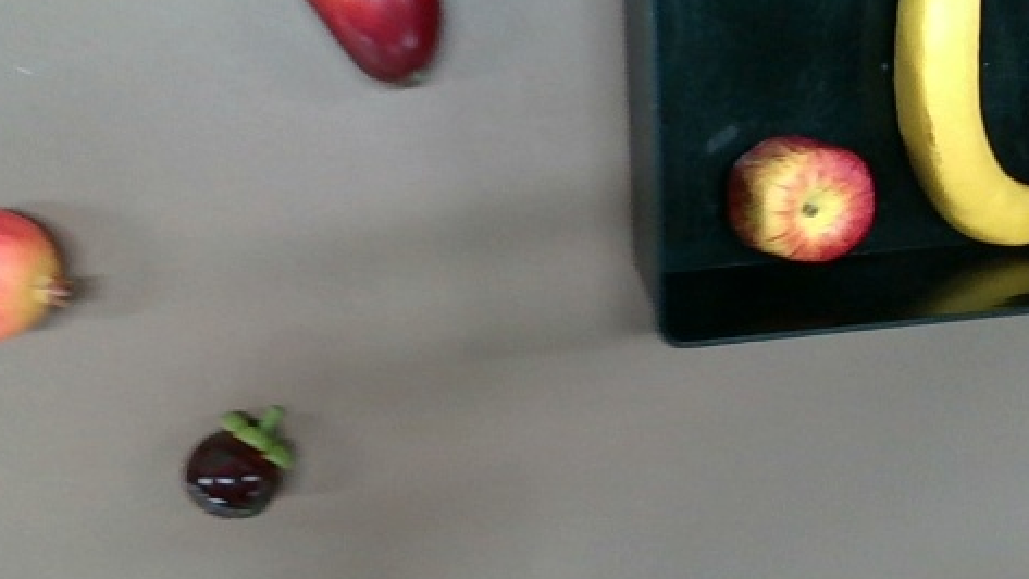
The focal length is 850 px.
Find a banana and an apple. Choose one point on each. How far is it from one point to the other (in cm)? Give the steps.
Banana: pixel (949, 88), depth ≈ 45.1 cm
Apple: pixel (801, 201), depth ≈ 44.5 cm
Difference in the image plane ≈ 10.4 cm
Depth difference = 45.1 - 44.5 = 0.6 cm
Distance = sqrt(difference in the image plane^2 + depth difference^2) = sqrt(10.4^2 + 0.6^2) = 10.4 cm
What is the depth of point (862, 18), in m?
0.477
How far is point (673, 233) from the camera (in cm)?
51.8
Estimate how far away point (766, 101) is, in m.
0.492
